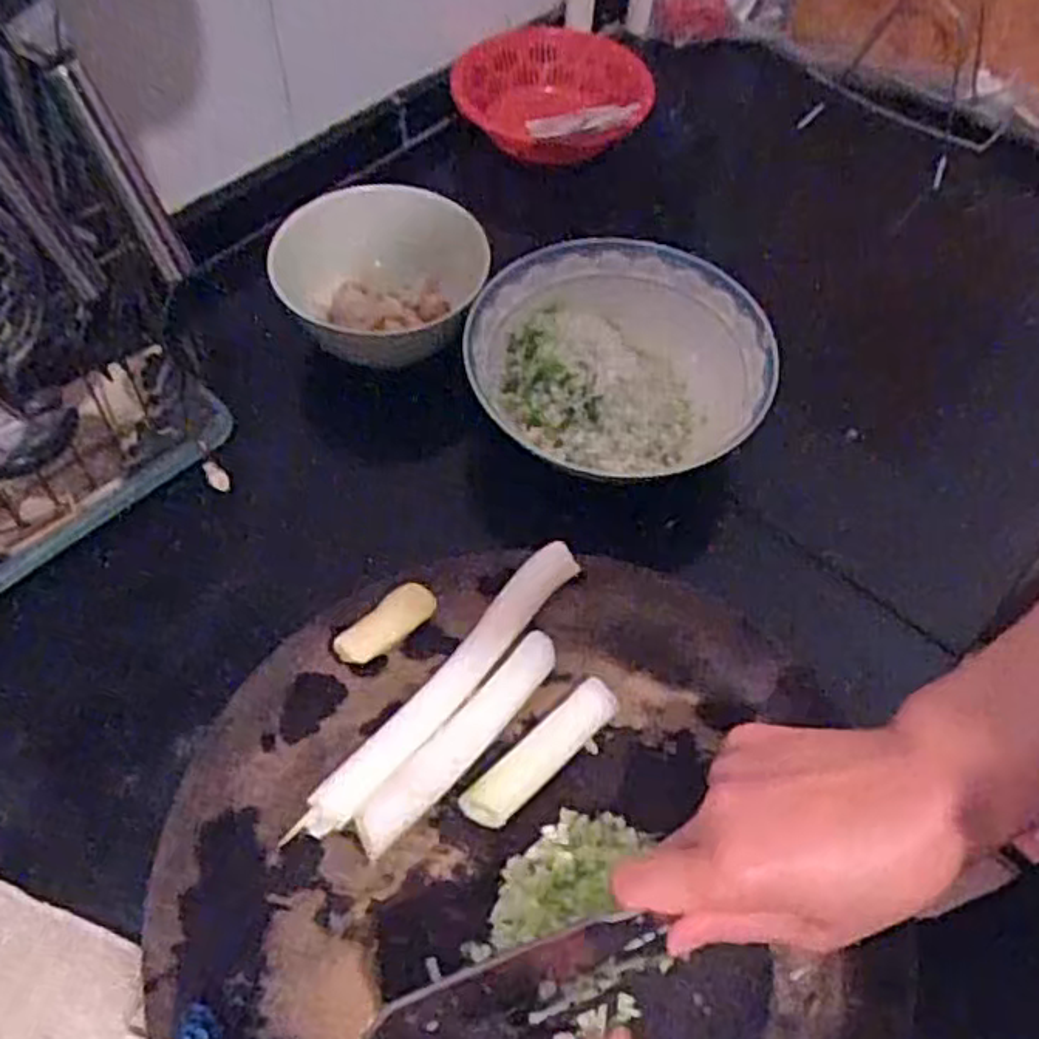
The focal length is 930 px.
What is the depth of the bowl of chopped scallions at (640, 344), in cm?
64.0
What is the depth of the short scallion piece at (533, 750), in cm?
47.6
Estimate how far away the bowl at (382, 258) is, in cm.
67.4
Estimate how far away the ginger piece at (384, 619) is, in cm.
51.1
